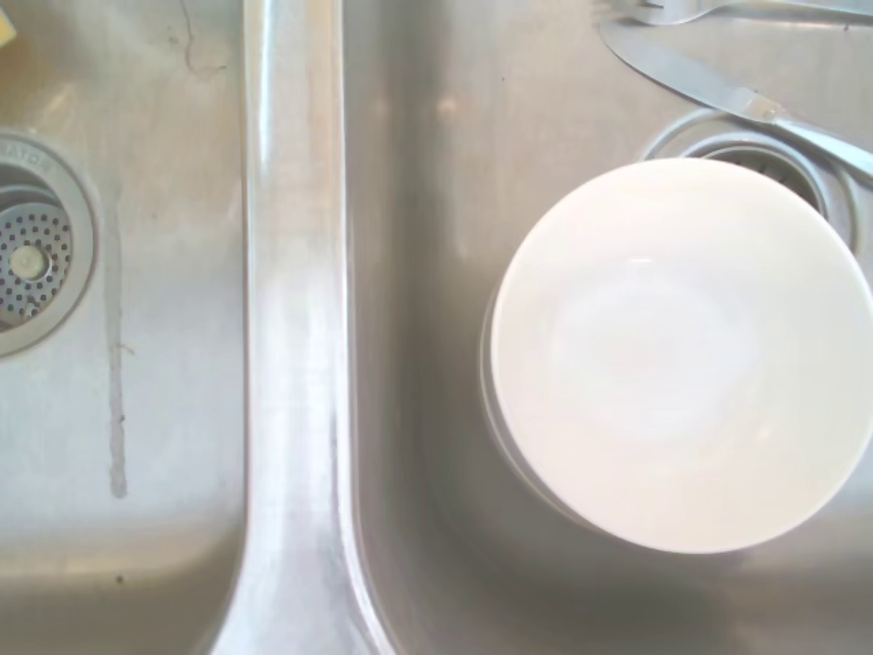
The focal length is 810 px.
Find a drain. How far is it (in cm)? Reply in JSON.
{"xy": [47, 231], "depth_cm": 41.4}
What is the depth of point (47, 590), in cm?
40.0
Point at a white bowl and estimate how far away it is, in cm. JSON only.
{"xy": [679, 375], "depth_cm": 33.1}
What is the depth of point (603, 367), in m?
0.330
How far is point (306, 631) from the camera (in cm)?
22.1
